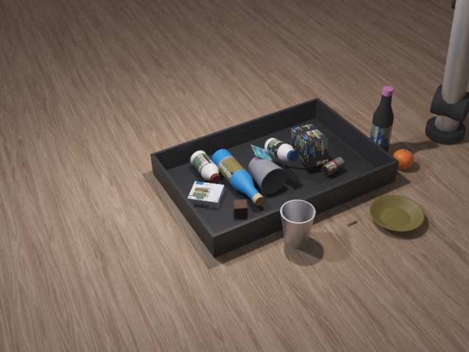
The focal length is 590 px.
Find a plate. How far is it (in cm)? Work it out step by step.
Pixel: (396, 213)
Endpoints: (370, 212), (423, 212)
Apparent size = 423 - 370 = 53 px
Real size ~ 14.3 cm
Distance = focal length * real size / apparent size = 590 * 14.3 / 53 = 159.2 cm
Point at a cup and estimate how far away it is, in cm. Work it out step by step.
Pixel: (272, 180)
Endpoints: (252, 159), (280, 188)
Apparent size = sqrt((280 - 252)**2 + (188 - 159)**2) = 40 px
Real size ~ 11.7 cm
Distance = focal length * real size / apparent size = 590 * 11.7 / 40 = 172.6 cm
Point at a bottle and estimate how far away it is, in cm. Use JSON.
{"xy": [205, 166], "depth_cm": 173.1}
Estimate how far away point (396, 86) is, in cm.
215.1
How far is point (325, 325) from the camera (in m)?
1.355
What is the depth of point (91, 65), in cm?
233.0
